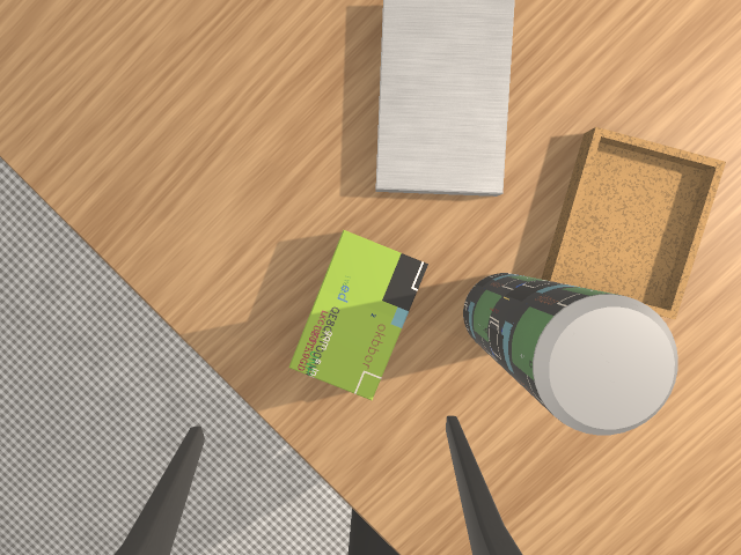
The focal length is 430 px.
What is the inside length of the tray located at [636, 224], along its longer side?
3.6 inches

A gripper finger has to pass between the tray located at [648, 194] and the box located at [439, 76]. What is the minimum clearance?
1.7 inches

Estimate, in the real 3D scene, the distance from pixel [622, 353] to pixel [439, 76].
7.5 inches

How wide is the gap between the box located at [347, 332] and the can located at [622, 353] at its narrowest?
1.4 inches

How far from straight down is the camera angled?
4 deg

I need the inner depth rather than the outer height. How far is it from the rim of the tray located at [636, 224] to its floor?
0.4 inches

